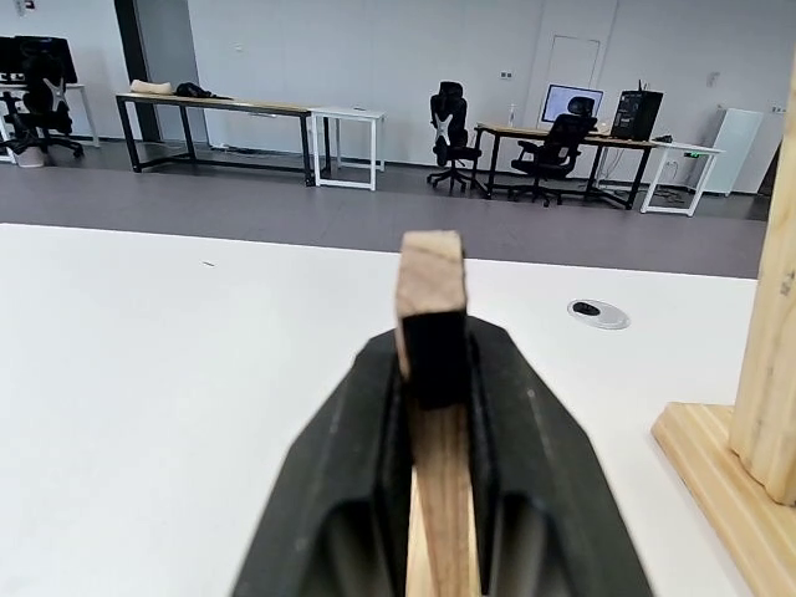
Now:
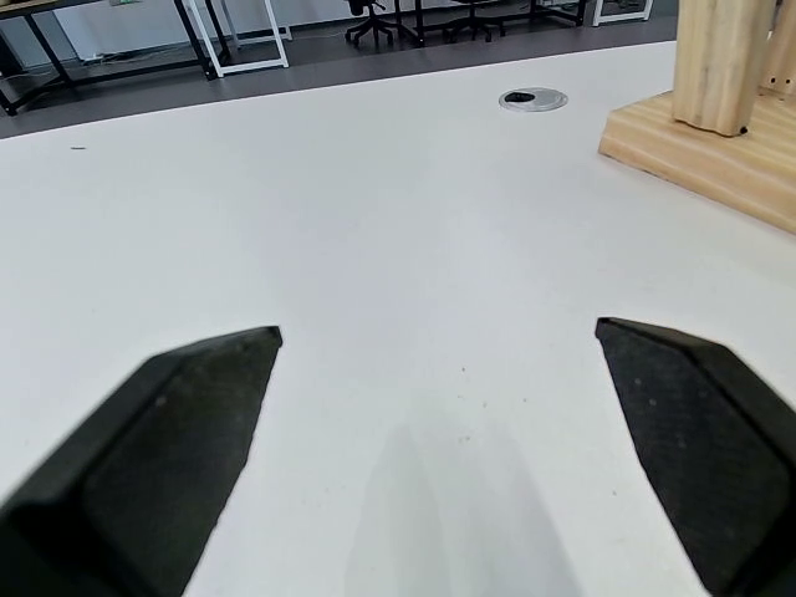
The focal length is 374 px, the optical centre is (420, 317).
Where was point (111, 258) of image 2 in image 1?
[201, 373]
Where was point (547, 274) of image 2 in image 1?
hidden
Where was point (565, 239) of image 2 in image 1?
[628, 474]
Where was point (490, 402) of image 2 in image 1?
out of view
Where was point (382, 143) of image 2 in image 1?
hidden
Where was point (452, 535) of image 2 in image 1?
out of view
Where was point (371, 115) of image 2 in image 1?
hidden
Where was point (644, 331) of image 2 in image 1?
on the gripper
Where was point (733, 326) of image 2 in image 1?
out of view
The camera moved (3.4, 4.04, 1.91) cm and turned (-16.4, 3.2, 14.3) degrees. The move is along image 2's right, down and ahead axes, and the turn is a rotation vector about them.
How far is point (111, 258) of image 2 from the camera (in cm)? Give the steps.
Match in image 1: (201, 373)
Lens distortion: small
With the camera's turn undone = (201, 373) rotated by (16.4, -3.2, -14.3) degrees = (185, 322)
Disparity in x = 185 − 111 = 74 px
Pixels from centre = 185 − 420 = -235 px
Depth = (focal length × move right − pixels from centre × move ahead) ÷ disparity = (374 × 3.4 − (-235) × 1.91) ÷ 74 = (1271.6 − (-448.85)) ÷ 74 = 1720.45 ÷ 74 = 23.2 cm
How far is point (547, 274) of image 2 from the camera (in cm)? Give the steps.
Match in image 1: hidden, so can't triangulate
Depth by eye ≈ 19.8 cm
